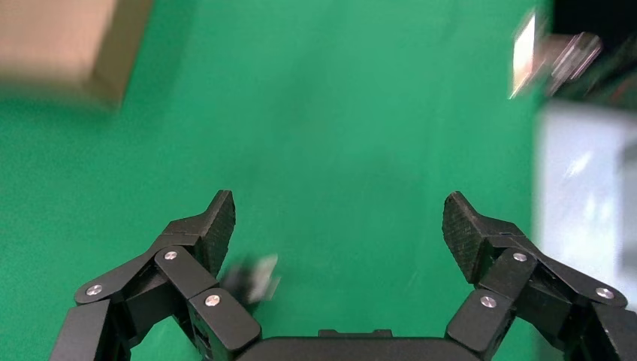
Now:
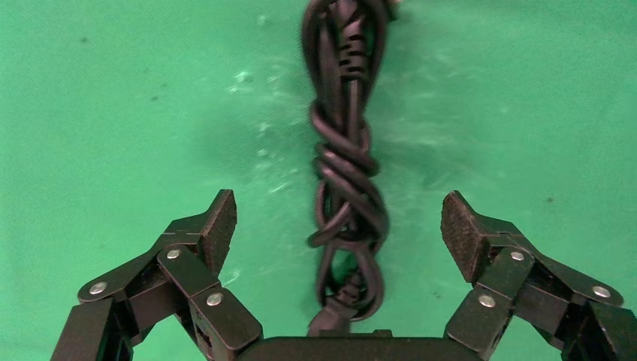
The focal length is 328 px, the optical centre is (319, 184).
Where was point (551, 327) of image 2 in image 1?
on the gripper
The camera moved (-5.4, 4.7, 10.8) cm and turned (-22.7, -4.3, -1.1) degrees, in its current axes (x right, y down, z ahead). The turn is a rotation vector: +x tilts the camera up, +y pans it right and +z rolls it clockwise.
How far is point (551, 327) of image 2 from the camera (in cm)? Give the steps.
Match in image 1: it moves with the camera, so can't triangulate
Estimated depth ≈ 10.1 cm
